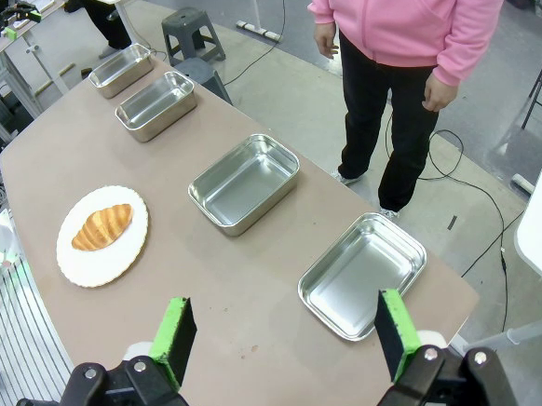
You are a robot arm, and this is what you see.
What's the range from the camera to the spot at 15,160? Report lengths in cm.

78.9

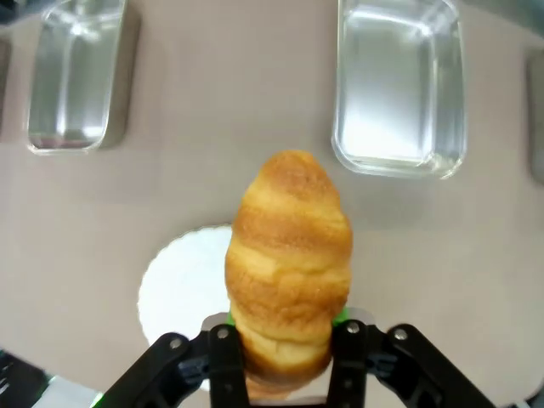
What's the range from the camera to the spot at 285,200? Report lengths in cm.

9.7

